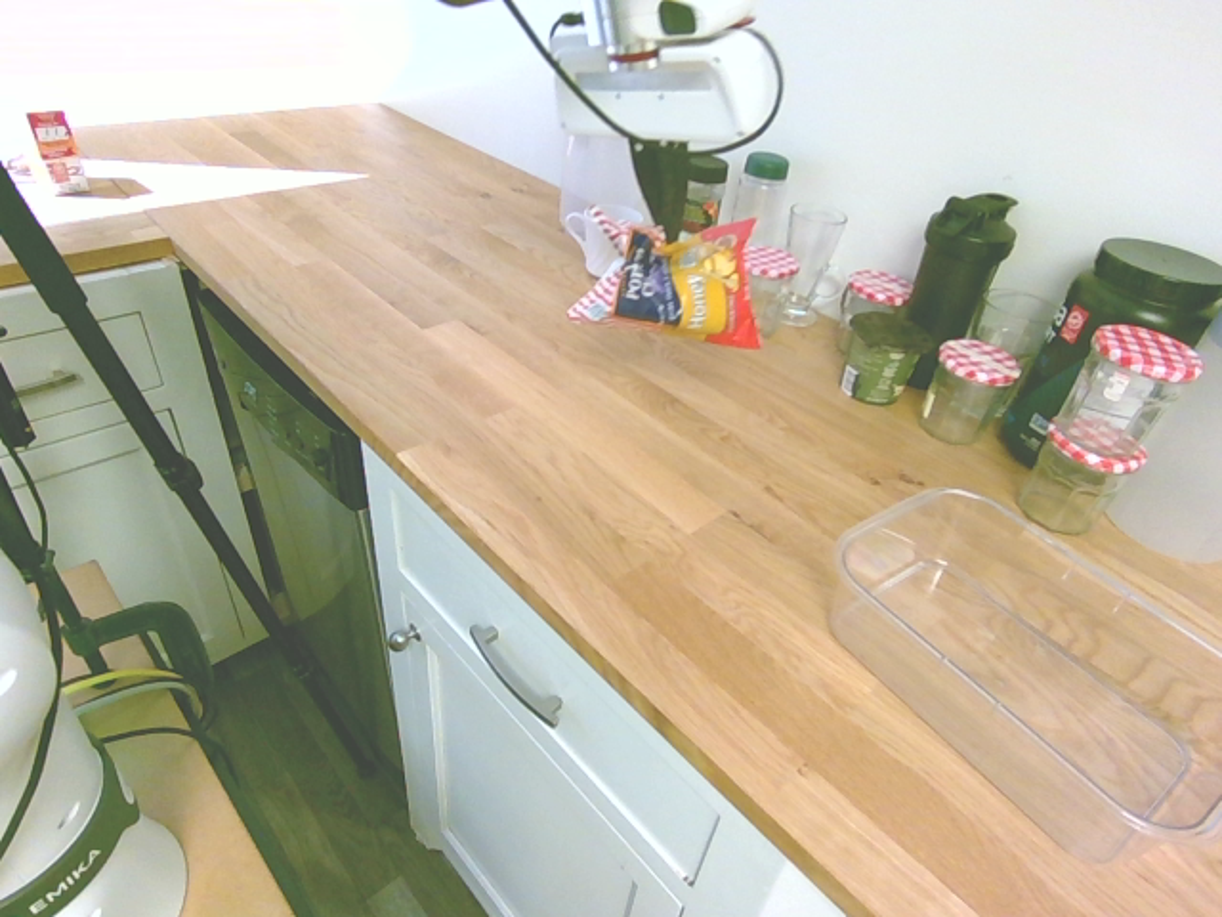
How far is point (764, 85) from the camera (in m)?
0.57
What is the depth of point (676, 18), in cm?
53.6
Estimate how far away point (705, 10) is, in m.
0.53
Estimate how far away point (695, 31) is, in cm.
53.3
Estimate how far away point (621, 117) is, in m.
0.64
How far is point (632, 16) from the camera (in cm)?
54.9
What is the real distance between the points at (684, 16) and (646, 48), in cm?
5.1
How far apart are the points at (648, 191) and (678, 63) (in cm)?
12.3
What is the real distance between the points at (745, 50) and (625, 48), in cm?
9.4
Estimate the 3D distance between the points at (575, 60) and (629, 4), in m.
0.10
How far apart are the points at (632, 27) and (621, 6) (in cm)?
1.6
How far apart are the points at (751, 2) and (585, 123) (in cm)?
17.5
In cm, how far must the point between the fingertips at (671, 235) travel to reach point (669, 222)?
2.4
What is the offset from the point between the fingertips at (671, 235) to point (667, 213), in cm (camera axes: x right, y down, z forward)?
-0.6, -1.2, -2.8
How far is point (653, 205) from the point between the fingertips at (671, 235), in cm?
3.6
